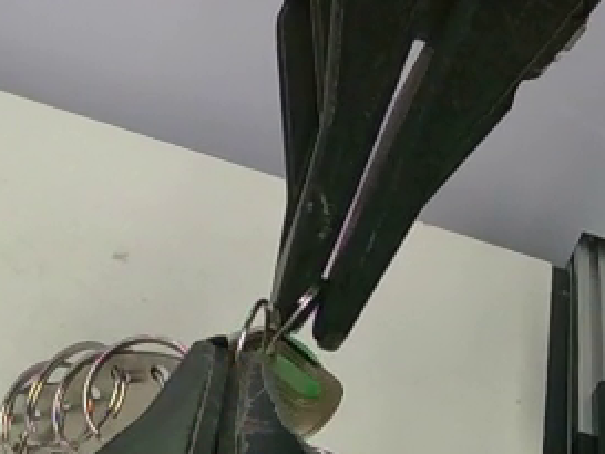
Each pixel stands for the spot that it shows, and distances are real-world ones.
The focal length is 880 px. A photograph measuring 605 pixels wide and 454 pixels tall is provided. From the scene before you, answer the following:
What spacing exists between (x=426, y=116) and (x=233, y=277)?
50.4 centimetres

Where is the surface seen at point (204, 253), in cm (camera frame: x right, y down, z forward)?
(-7.5, 2.1, 66.3)

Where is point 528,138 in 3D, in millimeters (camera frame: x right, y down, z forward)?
(195, -76, 767)

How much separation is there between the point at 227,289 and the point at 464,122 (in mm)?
493

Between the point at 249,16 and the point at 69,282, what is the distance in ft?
1.01

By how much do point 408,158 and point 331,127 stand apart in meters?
0.01

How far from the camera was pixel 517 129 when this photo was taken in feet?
2.51

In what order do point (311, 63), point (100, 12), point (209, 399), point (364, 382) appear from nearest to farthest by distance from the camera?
point (209, 399) → point (311, 63) → point (364, 382) → point (100, 12)

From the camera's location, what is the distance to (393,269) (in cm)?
70.0

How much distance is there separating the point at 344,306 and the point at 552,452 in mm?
448

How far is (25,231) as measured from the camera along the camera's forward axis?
63.8 centimetres

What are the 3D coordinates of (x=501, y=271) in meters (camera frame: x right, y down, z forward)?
(0.165, 0.037, 0.732)

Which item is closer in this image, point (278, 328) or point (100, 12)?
point (278, 328)

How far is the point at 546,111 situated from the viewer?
0.75 meters

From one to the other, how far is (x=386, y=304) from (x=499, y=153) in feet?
0.67

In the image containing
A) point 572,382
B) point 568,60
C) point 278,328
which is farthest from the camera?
point 568,60

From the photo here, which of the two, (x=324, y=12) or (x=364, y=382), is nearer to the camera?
(x=324, y=12)

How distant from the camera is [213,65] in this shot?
806 mm

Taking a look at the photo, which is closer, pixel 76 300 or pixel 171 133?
pixel 76 300

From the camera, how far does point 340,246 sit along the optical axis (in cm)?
15.8

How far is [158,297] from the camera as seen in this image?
23.81 inches

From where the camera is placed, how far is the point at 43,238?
63.7 centimetres

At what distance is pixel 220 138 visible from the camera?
2.758 feet
